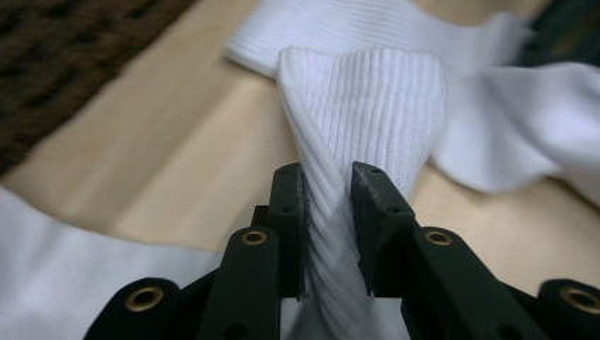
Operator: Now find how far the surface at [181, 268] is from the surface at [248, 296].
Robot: 6.4 centimeters
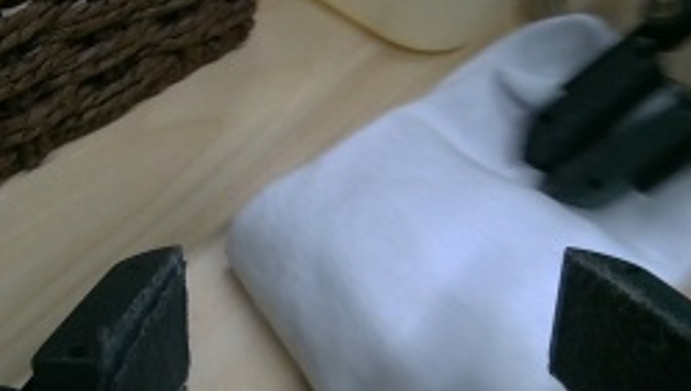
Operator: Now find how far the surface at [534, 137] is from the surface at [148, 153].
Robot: 10.9 centimeters
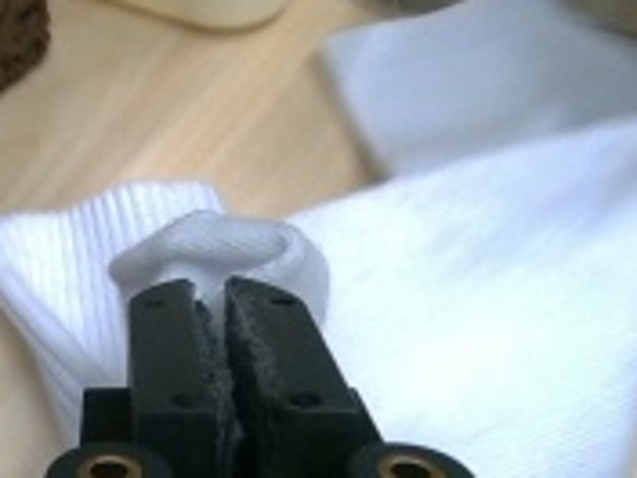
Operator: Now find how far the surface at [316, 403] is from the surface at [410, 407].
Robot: 6.3 centimeters
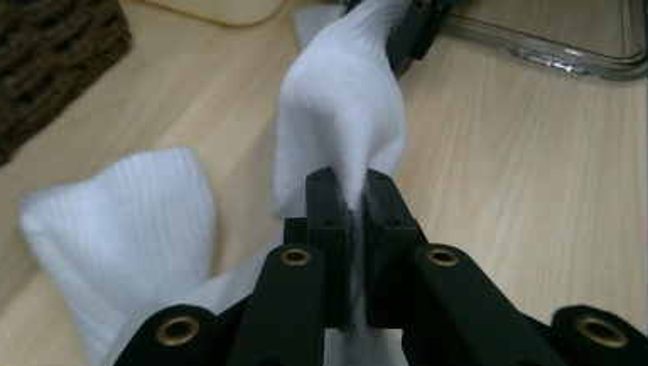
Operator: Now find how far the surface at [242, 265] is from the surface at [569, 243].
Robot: 13.1 centimeters
